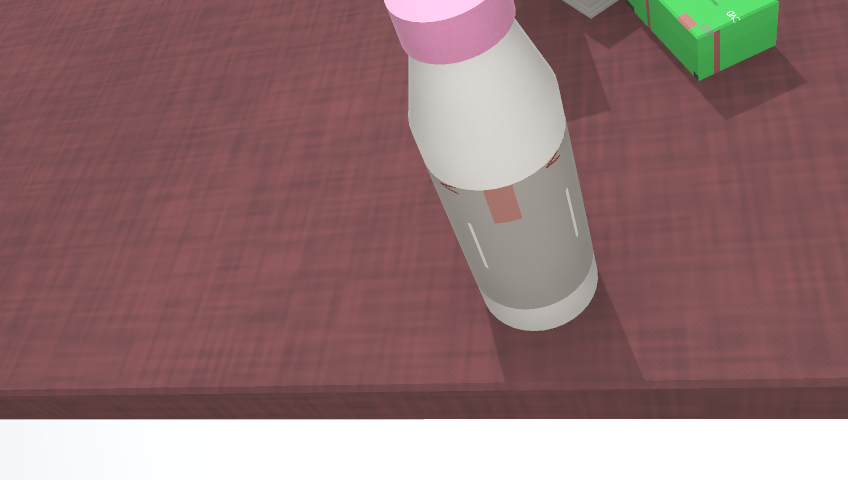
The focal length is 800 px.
- depth difference (the surface at (556,18) farther than the bottle at (499,156)): 16.5cm
- range to the surface at (223,227): 35.7cm
- sensor-to-surface at (89,92) distance: 45.1cm
- estimated 3D distance, the bottle at (499,156) to the surface at (483,126): 1.0cm
- more distant of the surface at (483,126) / the surface at (267,233): the surface at (267,233)
- lens-to-surface at (422,316) distance: 29.9cm
- estimated depth of the surface at (576,210): 24.6cm
